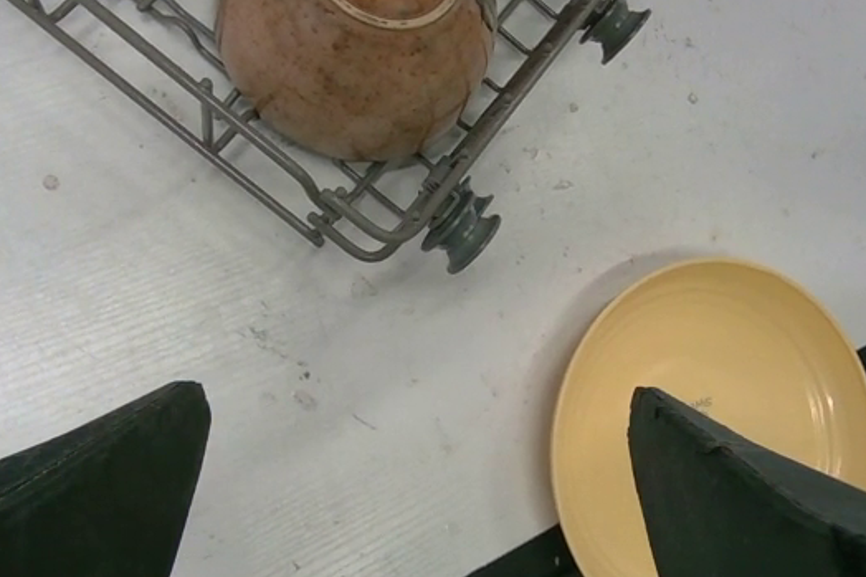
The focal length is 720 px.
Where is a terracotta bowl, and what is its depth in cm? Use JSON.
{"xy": [354, 4], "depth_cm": 27.6}
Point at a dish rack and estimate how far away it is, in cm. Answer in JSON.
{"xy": [359, 205], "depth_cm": 34.6}
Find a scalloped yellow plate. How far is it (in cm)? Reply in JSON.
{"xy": [714, 333], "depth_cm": 38.9}
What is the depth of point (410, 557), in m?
0.334
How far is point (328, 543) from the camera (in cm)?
32.4
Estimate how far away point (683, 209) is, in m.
0.401
